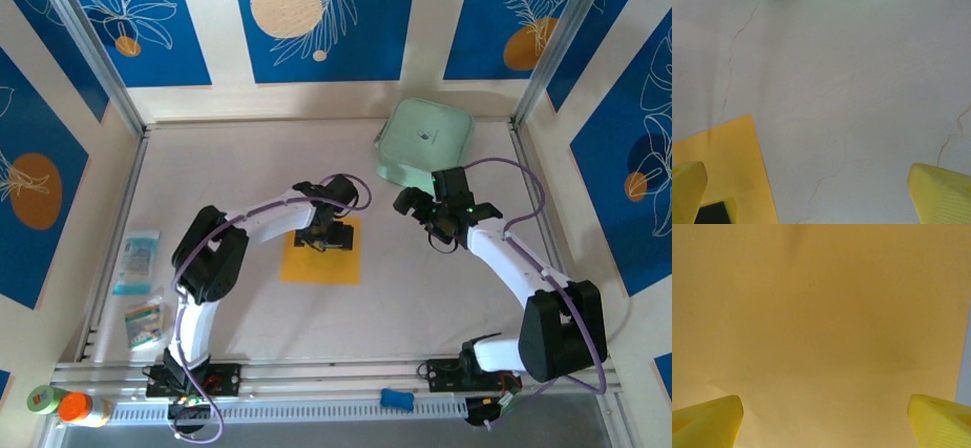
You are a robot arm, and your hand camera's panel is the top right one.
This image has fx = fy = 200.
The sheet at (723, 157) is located 228 millimeters from the end effector's fingertips.
